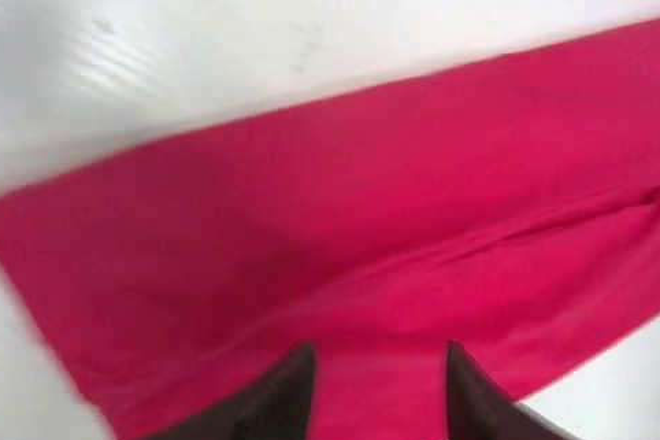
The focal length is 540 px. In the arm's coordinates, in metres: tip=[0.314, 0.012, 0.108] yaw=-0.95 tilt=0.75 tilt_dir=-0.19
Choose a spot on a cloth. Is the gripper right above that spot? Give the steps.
Cloth: pixel (522, 204)
Going straight down, the gripper lands at: (256, 254)
Error right in the picture ≈ 0.147 m
Error up in the picture ≈ 0.003 m
Picture right, in the arm's axes = (cos(yaw), sin(yaw)) = (cos(-0.95), sin(-0.95)) = (0.582, -0.813)
Picture up, in the arm's axes = (-sin(yaw), cos(yaw)) = (0.813, 0.582)
Move = error right × picture right + error up × picture up = 0.147 × (0.582, -0.813) + 0.003 × (0.813, 0.582) = (0.088, -0.118) m
Target = tip + move = (0.314, 0.012) + (0.088, -0.118) = (0.402, -0.106) m
Length of the move = √(0.088² + (-0.118)²) = 0.147 m
Lined up (within 0.02 m)? 0.147 ≥ 0.02, so no
